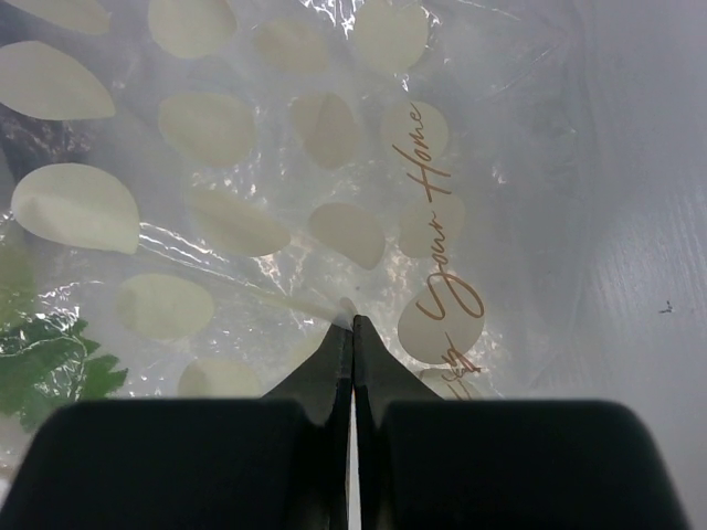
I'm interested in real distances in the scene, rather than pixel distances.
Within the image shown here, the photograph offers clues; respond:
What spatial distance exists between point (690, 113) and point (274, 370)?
17.5cm

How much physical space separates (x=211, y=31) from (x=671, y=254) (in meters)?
0.194

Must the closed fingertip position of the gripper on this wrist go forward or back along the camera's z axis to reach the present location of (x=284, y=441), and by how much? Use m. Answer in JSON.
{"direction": "back", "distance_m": 0.115}

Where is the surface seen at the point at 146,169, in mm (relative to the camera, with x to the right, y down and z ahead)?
(-82, -39, 166)

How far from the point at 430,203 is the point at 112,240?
0.124m

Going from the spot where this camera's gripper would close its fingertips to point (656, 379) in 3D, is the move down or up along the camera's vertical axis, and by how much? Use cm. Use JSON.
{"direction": "down", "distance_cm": 2.4}

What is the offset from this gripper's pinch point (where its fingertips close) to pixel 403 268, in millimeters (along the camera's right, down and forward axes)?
(20, -20, 20)

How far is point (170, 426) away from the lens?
33mm

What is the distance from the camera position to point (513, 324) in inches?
6.96

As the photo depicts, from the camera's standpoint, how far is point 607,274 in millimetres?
169

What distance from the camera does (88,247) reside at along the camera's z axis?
6.51 inches

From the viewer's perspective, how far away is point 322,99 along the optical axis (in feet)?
0.546

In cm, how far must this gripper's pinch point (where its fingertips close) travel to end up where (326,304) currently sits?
2.1

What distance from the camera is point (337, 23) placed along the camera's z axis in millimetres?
168

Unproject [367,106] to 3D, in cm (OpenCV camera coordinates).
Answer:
(0.4, -6.4, 16.9)

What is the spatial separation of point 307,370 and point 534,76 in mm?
142

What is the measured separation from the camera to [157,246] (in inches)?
6.55

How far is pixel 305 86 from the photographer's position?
6.55 inches

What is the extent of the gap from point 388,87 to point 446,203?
0.051 metres

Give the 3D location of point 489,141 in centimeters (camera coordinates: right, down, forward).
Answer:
(5.2, -5.1, 17.0)

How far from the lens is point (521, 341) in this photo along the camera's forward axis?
17.8cm

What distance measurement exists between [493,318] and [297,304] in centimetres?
7.9
